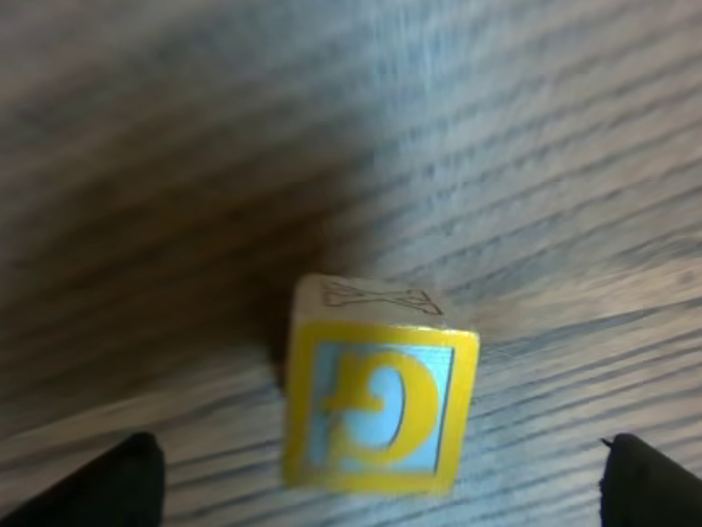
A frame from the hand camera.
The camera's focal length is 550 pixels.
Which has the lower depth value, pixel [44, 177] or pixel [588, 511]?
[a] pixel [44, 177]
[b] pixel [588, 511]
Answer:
a
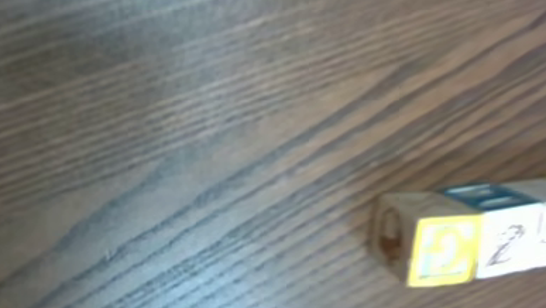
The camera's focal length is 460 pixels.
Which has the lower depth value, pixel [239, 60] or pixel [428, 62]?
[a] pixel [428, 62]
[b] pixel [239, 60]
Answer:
b
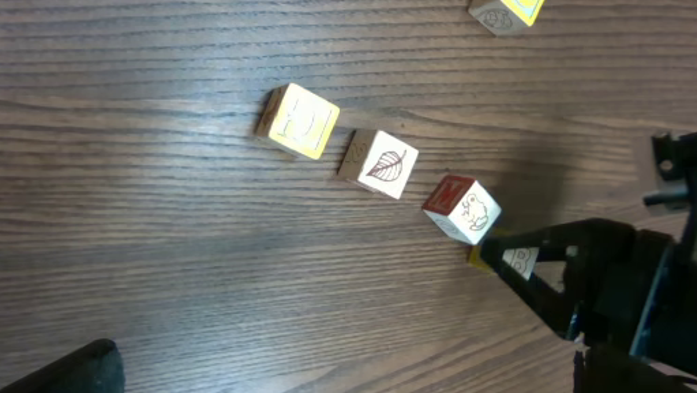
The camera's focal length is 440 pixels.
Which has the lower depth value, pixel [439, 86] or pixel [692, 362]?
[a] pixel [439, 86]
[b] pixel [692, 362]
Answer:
b
